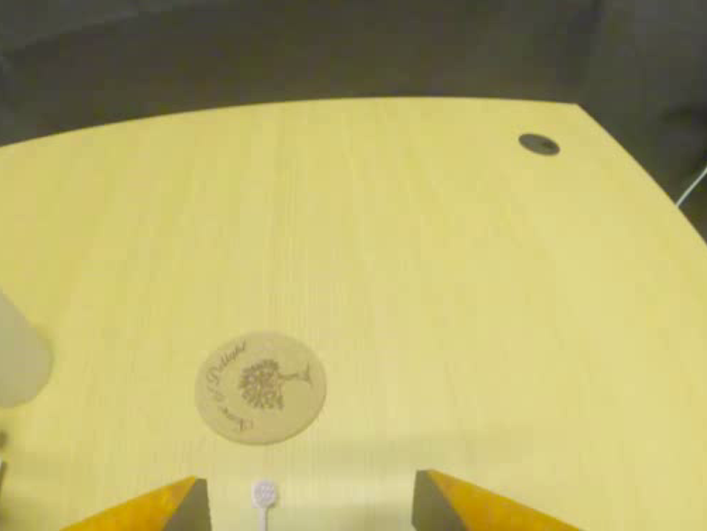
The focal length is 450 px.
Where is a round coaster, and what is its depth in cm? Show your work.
Location: (260, 382)
Edges: (196, 388), (325, 388)
Size in pixels = 325 − 196 = 129 px
Actual size ≈ 9.2 cm
Distance from the camera = focal length × actual size ÷ size in pixels = 450 × 9.2 ÷ 129 = 32.1 cm
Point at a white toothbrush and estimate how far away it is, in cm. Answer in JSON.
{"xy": [267, 487], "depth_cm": 25.9}
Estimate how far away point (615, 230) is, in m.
0.400
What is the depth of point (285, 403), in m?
0.301
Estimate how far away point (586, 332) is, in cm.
31.8
